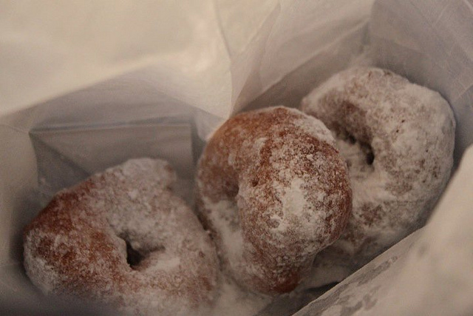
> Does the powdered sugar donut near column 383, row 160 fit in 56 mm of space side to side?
no
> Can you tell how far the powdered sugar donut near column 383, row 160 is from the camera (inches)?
about 13 in
